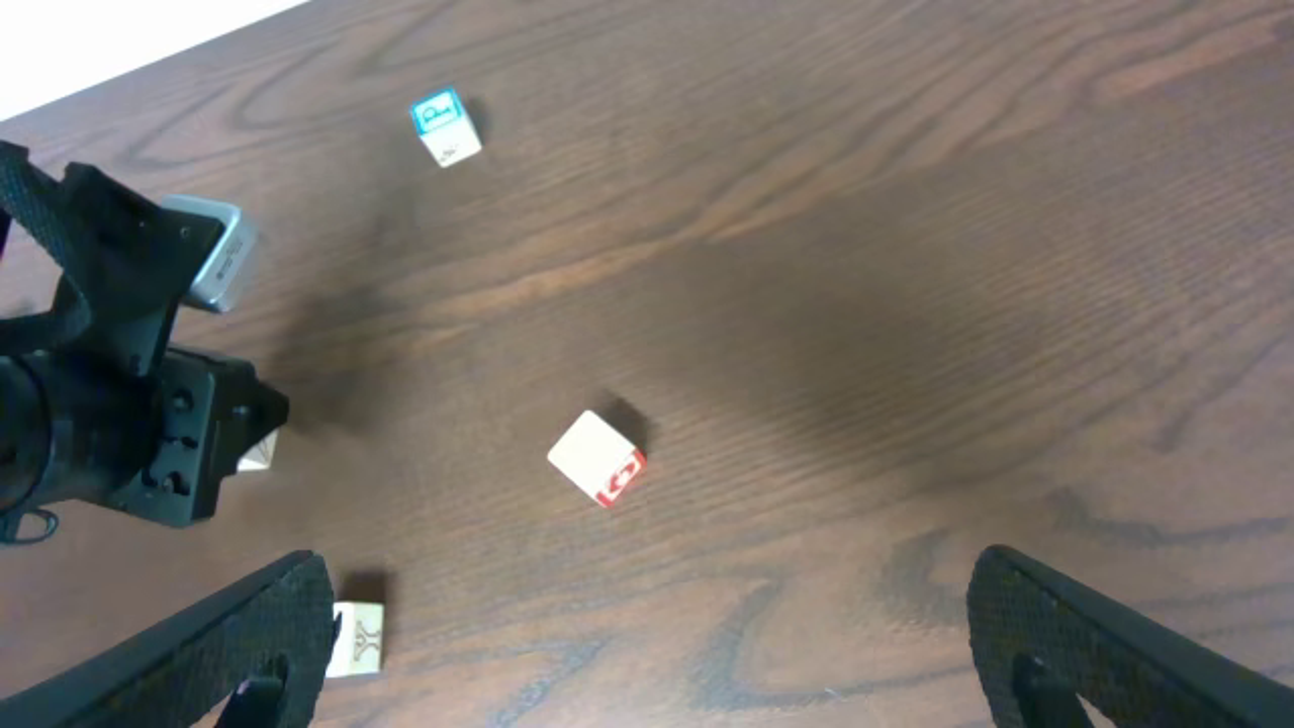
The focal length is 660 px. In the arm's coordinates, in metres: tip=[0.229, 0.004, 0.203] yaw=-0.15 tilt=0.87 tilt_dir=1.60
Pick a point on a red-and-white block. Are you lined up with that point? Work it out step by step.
Red-and-white block: at (595, 456)
Spot straight below the gripper: (741, 639)
Gap right in the image: about -0.059 m
Gap up in the image: about 0.077 m
Image right, in the arm's axes = (cos(yaw), sin(yaw)) = (cos(-0.15), sin(-0.15)) = (0.989, -0.149)
Image up, in the arm's axes = (-sin(yaw), cos(yaw)) = (0.149, 0.989)
Move = gap right * image right + gap up * image up = -0.059 * (0.989, -0.149) + 0.077 * (0.149, 0.989) = (-0.047, 0.085) m
New position = tip + move = (0.229, 0.004) + (-0.047, 0.085) = (0.182, 0.089) m
Length of the move = sqrt((-0.047)^2 + 0.085^2) = 0.097 m
Lined up (within 0.02 m)? 0.097 >= 0.02, so no
